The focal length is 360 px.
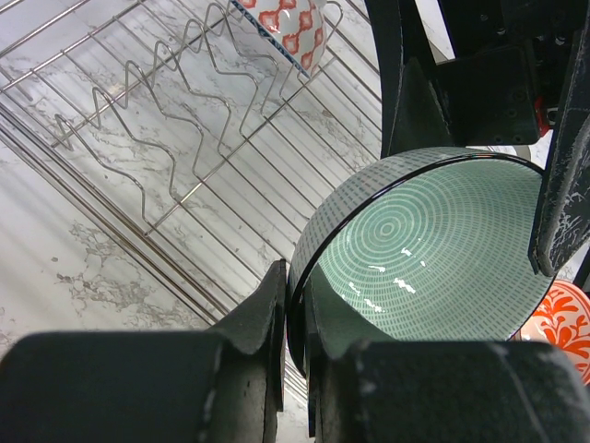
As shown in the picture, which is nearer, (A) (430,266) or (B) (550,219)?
(B) (550,219)

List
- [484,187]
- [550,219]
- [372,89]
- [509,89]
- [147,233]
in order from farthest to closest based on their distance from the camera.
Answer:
[372,89]
[147,233]
[509,89]
[484,187]
[550,219]

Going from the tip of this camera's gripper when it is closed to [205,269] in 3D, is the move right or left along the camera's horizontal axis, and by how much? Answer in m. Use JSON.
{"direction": "left", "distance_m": 0.090}

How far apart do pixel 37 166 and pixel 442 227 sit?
0.343 metres

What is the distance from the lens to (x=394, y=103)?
172mm

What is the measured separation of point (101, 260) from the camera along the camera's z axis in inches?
12.70

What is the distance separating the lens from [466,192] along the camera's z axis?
5.83 inches

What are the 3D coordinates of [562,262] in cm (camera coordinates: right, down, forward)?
(8.7, 1.3, 11.9)

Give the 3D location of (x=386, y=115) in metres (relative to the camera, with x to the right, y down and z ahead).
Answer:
(0.042, -0.052, 0.175)

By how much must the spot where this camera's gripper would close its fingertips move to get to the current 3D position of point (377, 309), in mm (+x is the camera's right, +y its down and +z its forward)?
(38, 22, 20)

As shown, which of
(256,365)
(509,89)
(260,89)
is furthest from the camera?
(260,89)

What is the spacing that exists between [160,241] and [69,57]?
199mm

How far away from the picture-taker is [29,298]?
30.2cm

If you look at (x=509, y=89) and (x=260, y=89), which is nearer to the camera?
(x=509, y=89)

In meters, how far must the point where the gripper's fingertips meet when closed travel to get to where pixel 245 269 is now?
0.215

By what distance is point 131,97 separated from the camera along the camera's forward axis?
354 millimetres

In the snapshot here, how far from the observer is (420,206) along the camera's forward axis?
0.160m

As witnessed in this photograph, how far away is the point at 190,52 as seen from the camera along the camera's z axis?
0.379 m

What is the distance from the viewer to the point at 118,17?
363 mm

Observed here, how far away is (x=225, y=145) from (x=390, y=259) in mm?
254

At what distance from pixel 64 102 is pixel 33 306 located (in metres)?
0.187

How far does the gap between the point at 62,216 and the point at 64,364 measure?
34.5cm

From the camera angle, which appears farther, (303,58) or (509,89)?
(303,58)

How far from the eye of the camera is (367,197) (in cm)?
10.6

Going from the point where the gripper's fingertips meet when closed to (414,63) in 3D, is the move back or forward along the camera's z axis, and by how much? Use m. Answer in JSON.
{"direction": "forward", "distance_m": 0.019}

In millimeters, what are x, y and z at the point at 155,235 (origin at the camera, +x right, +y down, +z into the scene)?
(-136, 12, 338)
